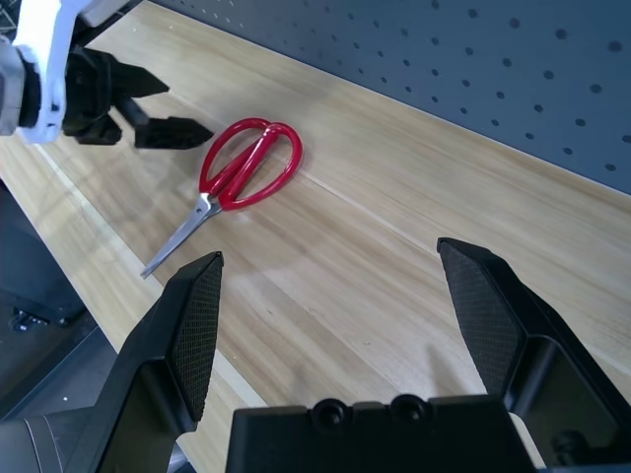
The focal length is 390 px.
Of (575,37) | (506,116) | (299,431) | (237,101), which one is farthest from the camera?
(237,101)

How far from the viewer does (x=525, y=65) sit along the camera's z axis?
0.696 ft

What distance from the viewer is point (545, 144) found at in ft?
0.808

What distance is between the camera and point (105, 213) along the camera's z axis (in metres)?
0.335

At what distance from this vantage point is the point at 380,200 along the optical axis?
277 mm

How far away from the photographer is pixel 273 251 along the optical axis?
0.910ft

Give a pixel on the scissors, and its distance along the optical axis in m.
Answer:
[236, 176], 0.305 m

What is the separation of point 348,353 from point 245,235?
0.378 ft

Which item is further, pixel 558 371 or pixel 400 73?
pixel 400 73

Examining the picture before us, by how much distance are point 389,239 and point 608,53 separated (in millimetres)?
148

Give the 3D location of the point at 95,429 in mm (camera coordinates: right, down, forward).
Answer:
(-37, 33, 66)

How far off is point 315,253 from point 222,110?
0.184 metres

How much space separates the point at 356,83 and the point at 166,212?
195 millimetres

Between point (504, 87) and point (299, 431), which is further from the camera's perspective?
point (504, 87)

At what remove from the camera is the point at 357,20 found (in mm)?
273

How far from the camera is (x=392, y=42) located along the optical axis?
10.49 inches

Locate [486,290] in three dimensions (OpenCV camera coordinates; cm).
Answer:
(4.3, 1.3, 9.5)

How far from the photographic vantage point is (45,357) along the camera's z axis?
3.159 feet
